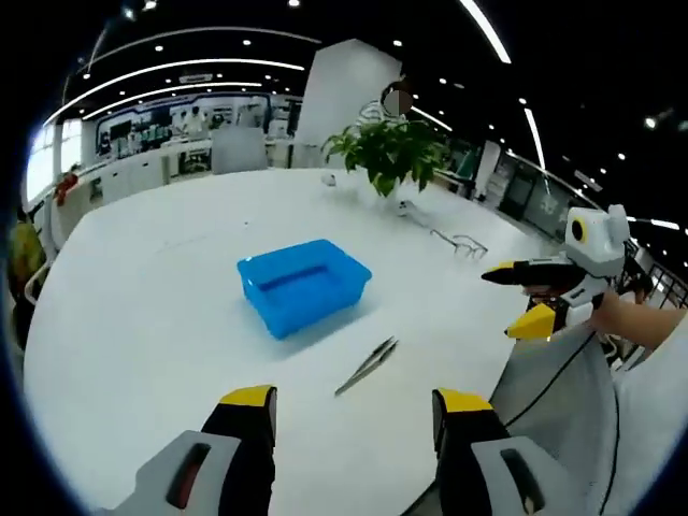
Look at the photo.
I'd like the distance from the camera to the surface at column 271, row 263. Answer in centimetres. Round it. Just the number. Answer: 33
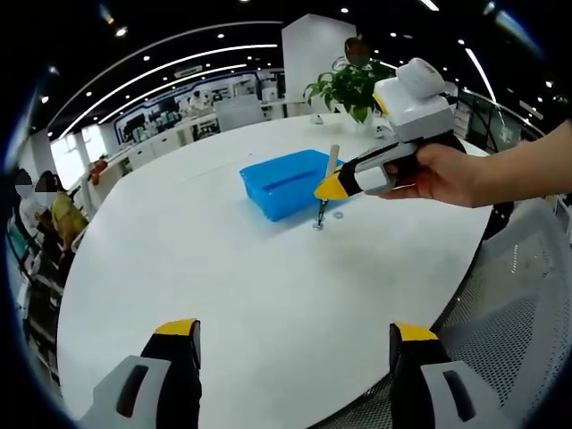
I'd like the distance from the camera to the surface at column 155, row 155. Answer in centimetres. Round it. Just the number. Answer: 183
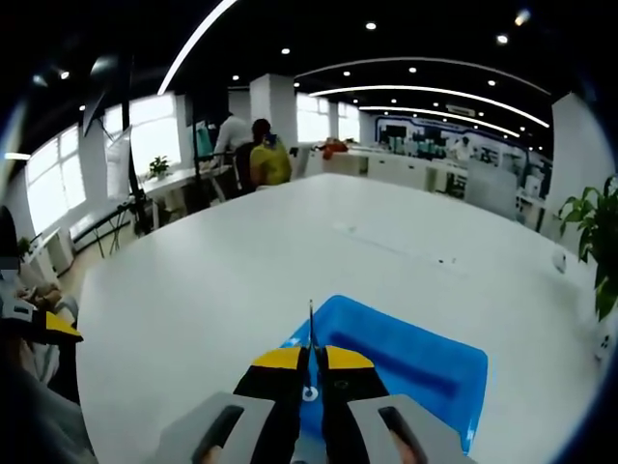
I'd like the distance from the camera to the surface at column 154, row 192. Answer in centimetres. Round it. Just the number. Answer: 141
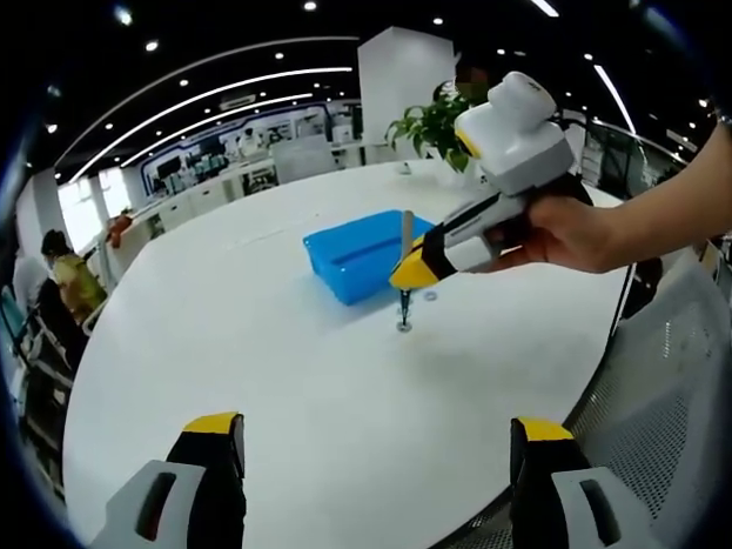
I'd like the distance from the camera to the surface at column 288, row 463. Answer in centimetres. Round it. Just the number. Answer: 14
